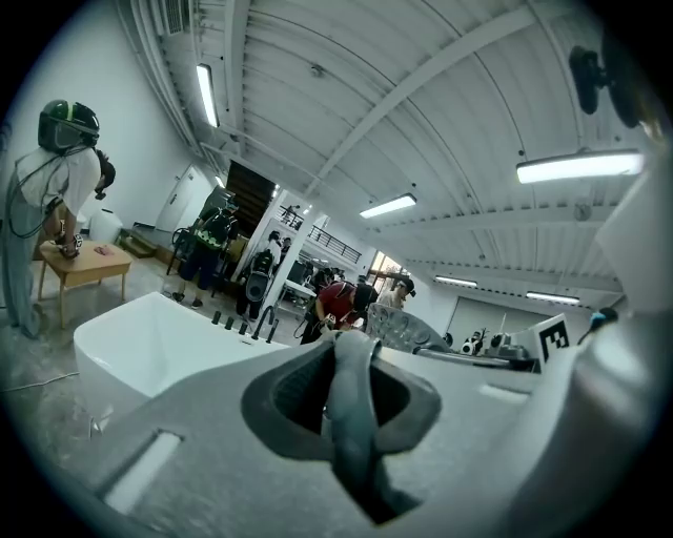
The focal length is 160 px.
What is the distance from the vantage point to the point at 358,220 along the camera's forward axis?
3849 mm

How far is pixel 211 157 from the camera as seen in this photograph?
2773 mm

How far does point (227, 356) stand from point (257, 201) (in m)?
4.009

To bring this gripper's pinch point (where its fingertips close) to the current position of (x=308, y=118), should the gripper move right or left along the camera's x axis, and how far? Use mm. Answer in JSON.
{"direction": "left", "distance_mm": 337}

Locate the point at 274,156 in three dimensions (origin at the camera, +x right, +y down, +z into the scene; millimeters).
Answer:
(-1139, -2072, 2566)

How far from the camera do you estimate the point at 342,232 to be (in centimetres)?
511.3

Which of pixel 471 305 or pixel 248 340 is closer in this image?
pixel 248 340

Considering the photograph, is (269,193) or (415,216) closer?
(415,216)

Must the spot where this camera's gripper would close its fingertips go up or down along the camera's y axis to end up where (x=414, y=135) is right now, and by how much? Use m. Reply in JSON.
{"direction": "up", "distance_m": 1.393}

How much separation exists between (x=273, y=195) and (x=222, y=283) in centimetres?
240.6

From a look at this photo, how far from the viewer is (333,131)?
1.654m

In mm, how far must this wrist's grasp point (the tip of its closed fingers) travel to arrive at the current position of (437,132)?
1932

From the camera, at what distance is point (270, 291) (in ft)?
10.341

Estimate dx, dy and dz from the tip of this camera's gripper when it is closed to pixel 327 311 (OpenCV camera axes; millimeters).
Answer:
(-82, 403, 1404)

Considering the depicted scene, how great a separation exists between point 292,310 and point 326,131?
11.227 feet

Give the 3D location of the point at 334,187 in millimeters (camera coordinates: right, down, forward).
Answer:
(-3, -1505, 2902)

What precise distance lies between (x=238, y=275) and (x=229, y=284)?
0.298 metres

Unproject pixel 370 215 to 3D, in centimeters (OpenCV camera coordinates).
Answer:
(63.4, -87.8, 273.0)

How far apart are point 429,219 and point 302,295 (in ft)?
9.828

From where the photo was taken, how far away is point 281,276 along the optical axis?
127.32 inches

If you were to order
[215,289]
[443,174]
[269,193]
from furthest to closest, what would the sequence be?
[269,193]
[215,289]
[443,174]

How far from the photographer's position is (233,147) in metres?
2.530

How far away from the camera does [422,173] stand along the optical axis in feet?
5.576

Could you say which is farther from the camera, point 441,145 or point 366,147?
point 366,147

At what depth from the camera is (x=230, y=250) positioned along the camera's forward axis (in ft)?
9.159

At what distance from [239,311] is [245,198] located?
116.17 inches

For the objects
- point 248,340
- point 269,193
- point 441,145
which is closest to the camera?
point 248,340
